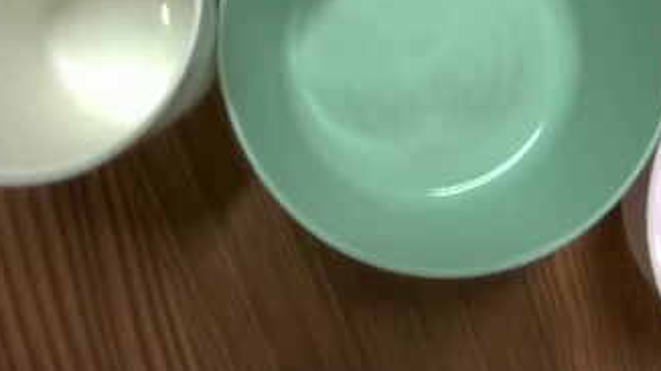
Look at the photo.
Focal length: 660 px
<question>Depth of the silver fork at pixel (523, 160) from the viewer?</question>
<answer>I don't see any silver fork in this image.</answer>
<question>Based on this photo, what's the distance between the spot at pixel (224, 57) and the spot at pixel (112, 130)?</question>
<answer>It's about 0.066 m.</answer>
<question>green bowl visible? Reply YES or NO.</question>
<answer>YES</answer>
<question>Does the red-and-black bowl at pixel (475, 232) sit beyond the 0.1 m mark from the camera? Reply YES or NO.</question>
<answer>I can't see the red-and-black bowl here.</answer>
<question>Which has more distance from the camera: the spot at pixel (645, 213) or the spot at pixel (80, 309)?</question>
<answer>The spot at pixel (80, 309) is the more distant one.</answer>
